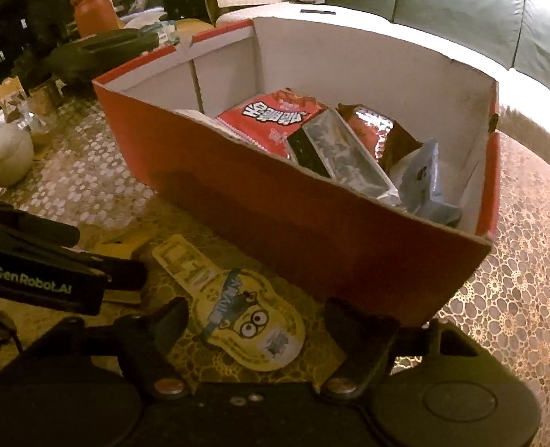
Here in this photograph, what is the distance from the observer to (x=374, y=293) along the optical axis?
5.01 inches

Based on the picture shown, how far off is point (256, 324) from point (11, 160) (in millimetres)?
377

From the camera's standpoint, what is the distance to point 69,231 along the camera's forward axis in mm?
189

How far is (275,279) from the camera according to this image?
18.9cm

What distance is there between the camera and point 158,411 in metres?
0.04

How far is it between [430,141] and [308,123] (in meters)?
0.10

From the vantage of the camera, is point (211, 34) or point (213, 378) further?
point (211, 34)

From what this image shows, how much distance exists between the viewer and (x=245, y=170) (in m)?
0.12

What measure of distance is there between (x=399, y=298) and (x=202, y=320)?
11.1 centimetres

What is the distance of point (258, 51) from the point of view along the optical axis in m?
0.32

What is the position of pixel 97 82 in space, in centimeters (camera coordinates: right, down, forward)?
(-13.7, -11.3, 17.9)

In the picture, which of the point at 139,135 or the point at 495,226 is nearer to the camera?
the point at 495,226

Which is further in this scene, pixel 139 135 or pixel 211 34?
pixel 211 34

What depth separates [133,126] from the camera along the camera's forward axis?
175 mm

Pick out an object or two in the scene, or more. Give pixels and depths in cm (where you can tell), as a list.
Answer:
- red cardboard box (302, 218): 11.9 cm
- flat yellow cartoon pouch (247, 312): 16.6 cm
- grey pot (4, 156)
- sofa (458, 11)
- red bag (274, 117): 26.4 cm

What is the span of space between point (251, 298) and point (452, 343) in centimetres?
12.1

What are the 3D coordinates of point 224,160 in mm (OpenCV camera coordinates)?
(-22, -29, 128)

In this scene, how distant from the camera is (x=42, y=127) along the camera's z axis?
0.33 m
